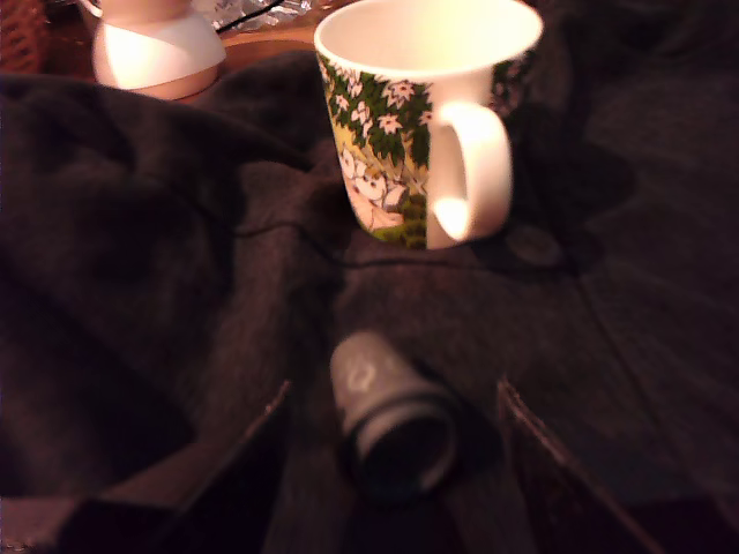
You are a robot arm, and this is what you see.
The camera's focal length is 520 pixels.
How far away from the viewer does the coffee cup @ (x=422, y=121) sit in cm? Leave out the unit.
17.4
How far away from the viewer does the small dark coffee capsule @ (x=393, y=417) sit in cm? Leave out the unit.
12.7
How far away from the viewer does the surface at (x=582, y=35) sit in cm? Leave out the unit.
31.8
How far away from the viewer does the surface at (x=222, y=225) sit in cm? Leave out the unit.
21.4
How far away from the viewer does the table @ (x=139, y=289) sit in cm? Leave out the unit.
18.2
